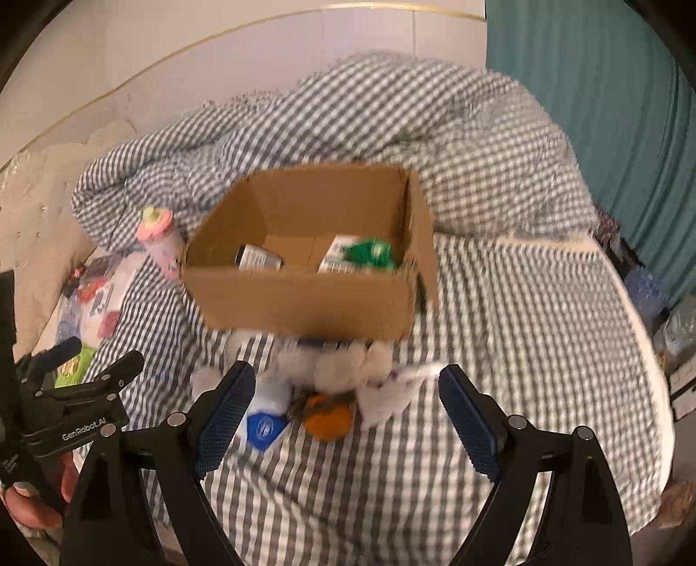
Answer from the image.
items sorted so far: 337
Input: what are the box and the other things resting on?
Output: they're on a bed with a black and white checked cover.
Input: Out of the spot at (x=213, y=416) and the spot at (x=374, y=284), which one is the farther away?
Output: the spot at (x=374, y=284)
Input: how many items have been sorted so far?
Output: 337 items
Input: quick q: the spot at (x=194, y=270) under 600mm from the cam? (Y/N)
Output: Y
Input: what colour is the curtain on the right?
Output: teal, a blue-green
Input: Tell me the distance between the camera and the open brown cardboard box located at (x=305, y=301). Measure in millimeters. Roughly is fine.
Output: I'd say 257mm.
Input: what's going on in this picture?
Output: a black two-jawed gripper is reaching toward an open box and a small pile of soft-looking items, with some bedding bunched up behind them.
